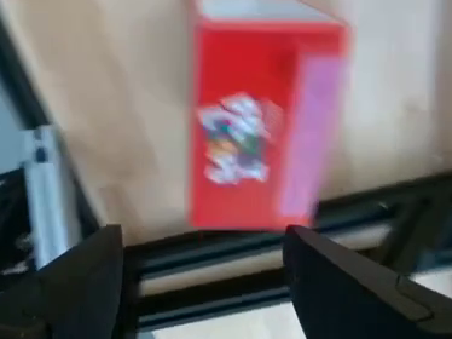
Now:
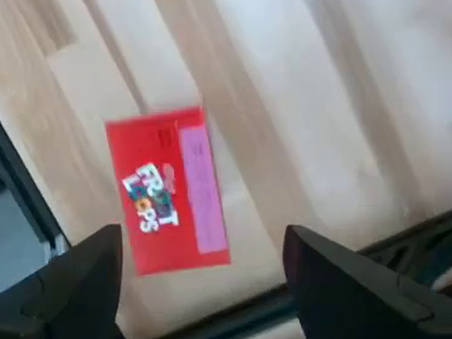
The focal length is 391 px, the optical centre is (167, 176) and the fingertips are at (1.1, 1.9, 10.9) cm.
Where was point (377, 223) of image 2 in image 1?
[404, 163]
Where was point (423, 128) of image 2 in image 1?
out of view
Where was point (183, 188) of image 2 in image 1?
[282, 137]
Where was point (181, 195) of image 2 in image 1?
[277, 145]
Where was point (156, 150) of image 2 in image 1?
[264, 81]
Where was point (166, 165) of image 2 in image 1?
[270, 104]
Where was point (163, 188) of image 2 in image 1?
[259, 134]
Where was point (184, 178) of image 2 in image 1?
[289, 126]
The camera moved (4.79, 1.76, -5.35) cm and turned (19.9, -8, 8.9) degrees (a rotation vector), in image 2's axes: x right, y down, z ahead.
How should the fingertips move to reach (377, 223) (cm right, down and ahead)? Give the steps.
In image 1: (404, 163)
Lens distortion: small
Without the rotation = (404, 163) rotated by (-19.9, 8, -8.9) degrees = (502, 261)
Shift in x = 502 - 377 = 125 px
Pixels from centre = 502 - 167 = 335 px
Depth = (focal length · move right - pixels from centre · move ahead) / shift = (391 · 4.79 - 335 · (-5.35)) / 125 = (1872.89 - (-1792.25)) / 125 = 3665.14 / 125 = 29.3 cm
Right of the camera ≈ 15.9 cm
Down from the camera ≈ 3.6 cm
From the fingertips = (right, down, depth) - fingertips = (15.9, 3.6, 29.3) - (1.1, 1.9, 10.9) = (14.8, 1.7, 18.4) cm
Between the fingers? no
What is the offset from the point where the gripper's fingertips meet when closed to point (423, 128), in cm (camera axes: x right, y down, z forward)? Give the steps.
In image 1: out of view, so can't triangulate
Depth ≈ 27.6 cm
Right of the camera ≈ 18.3 cm
Down from the camera ≈ -3.4 cm
From the fingertips = (right, down, depth) - fingertips = (18.3, -3.4, 27.6) - (1.1, 1.9, 10.9) = (17.2, -5.3, 16.7) cm
Between the fingers? no
